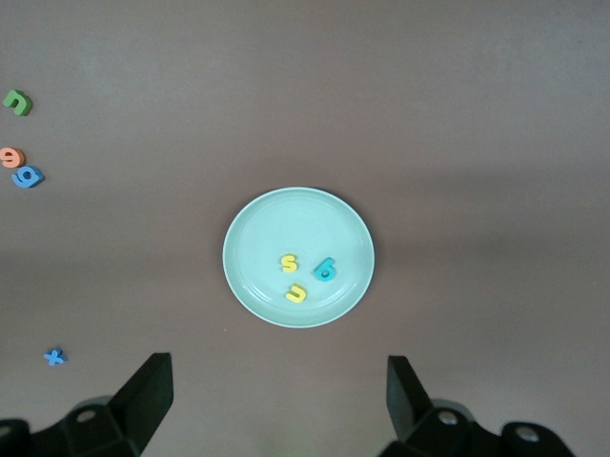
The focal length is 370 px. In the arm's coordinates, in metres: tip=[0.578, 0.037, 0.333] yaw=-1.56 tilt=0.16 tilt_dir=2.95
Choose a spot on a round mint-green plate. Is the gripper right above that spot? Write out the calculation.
Round mint-green plate: at (303, 223)
Where the gripper would land: (304, 207)
Offset right in the image ≈ -0.001 m
Offset up in the image ≈ -0.022 m
Image right, in the arm's axes = (cos(yaw), sin(yaw)) = (cos(-1.56), sin(-1.56)) = (0.011, -1.000)
Image up, in the arm's axes = (-sin(yaw), cos(yaw)) = (1.000, 0.011)
Move = offset right × image right + offset up × image up = -0.001 × (0.011, -1.000) + (-0.022) × (1.000, 0.011) = (-0.022, 0.001) m
Target = tip + move = (0.578, 0.037) + (-0.022, 0.001) = (0.556, 0.038) m
Length of the move = √((-0.022)² + 0.001²) = 0.022 m
Lined up (within 0.02 m)? 0.022 ≥ 0.02, so no
